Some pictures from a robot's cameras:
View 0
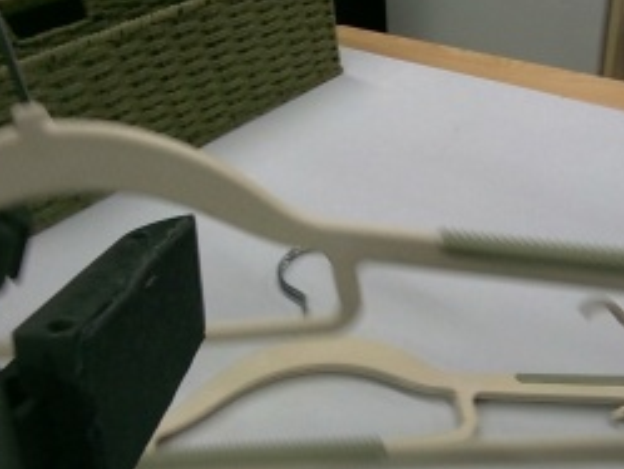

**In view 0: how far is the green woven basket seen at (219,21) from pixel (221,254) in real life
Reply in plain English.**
The straight-line distance between pixel (221,254) and the green woven basket seen at (219,21) is 215mm.

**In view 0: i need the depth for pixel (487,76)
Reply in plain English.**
Seen from the camera, pixel (487,76) lies at a depth of 547mm.

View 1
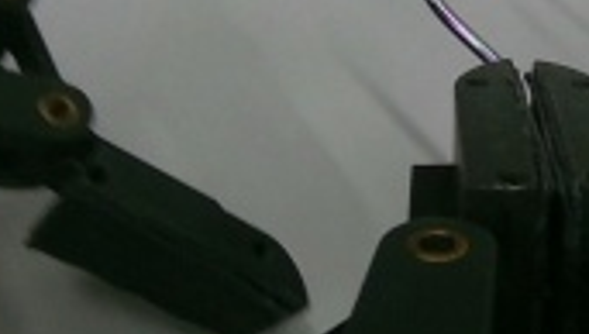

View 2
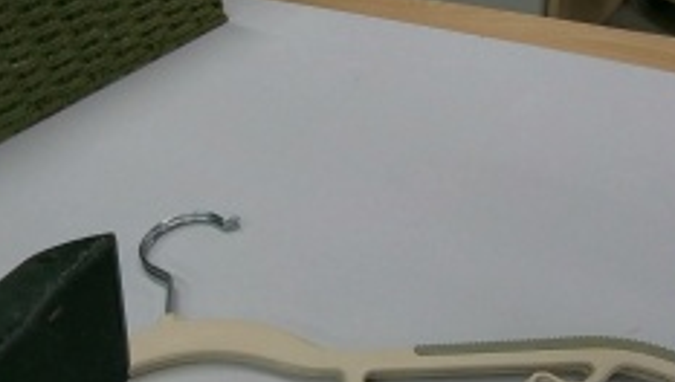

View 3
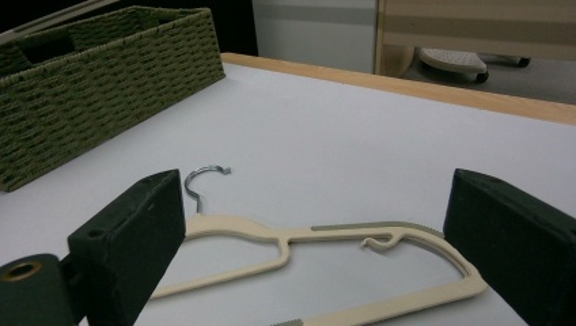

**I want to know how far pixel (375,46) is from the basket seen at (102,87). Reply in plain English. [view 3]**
distance from pixel (375,46) to the basket seen at (102,87) is roughly 1349mm

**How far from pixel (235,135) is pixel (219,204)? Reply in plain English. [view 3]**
Taking depth into account, pixel (219,204) and pixel (235,135) are 128mm apart.

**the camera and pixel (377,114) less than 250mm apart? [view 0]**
No.

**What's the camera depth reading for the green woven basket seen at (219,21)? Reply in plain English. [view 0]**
Measured from the camera, the green woven basket seen at (219,21) is 464mm away.

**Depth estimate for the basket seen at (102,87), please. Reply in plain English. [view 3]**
The basket seen at (102,87) is at a depth of 403mm.

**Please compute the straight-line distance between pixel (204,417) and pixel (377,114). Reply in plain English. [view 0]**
In the real scene, pixel (204,417) and pixel (377,114) are separated by 311mm, point to point.

